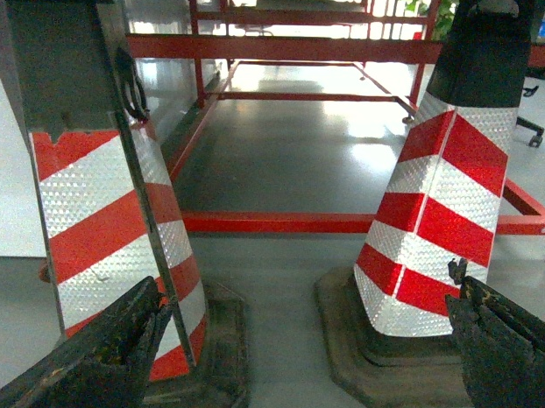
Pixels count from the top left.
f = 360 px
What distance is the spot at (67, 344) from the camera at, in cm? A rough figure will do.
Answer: approx. 8 cm
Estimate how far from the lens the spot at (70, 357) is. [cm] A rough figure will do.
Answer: approx. 7 cm
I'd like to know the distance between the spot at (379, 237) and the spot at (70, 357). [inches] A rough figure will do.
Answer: approx. 27 in
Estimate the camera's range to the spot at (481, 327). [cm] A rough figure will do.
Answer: approx. 9 cm
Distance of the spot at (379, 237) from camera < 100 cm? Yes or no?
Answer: yes
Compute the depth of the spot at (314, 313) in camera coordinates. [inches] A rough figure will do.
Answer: approx. 33 in
